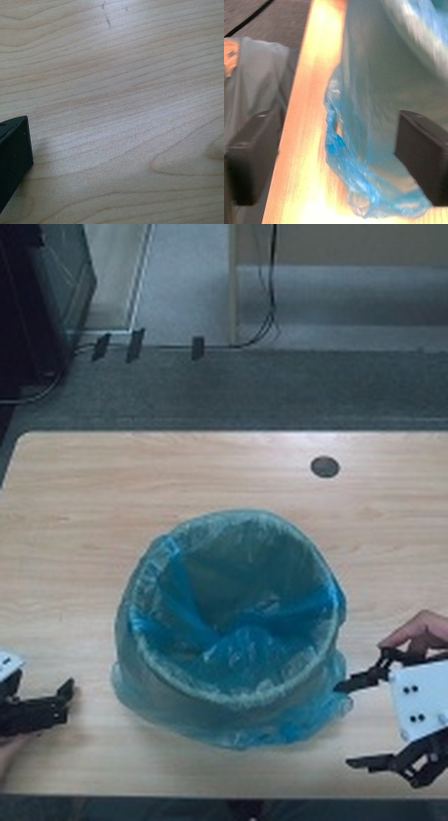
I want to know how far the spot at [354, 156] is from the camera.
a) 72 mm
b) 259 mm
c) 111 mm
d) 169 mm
b

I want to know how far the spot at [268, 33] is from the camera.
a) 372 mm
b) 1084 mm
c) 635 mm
b

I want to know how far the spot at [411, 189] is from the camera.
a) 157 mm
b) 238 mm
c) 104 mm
b

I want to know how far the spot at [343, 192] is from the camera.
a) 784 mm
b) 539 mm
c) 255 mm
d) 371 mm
c

